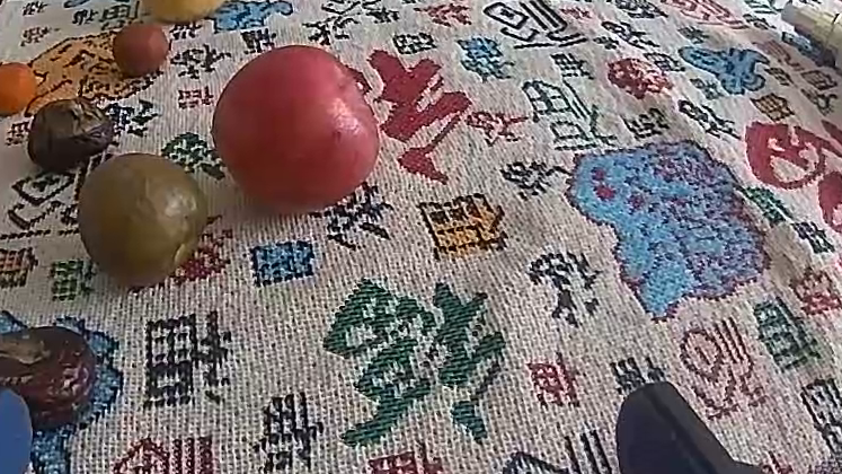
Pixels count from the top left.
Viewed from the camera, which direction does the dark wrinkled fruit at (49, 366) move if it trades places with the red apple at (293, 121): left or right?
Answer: Right.
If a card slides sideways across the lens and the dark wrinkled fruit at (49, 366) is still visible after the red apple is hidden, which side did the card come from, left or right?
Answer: Right.
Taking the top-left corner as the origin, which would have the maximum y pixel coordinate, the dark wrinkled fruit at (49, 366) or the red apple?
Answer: The dark wrinkled fruit.
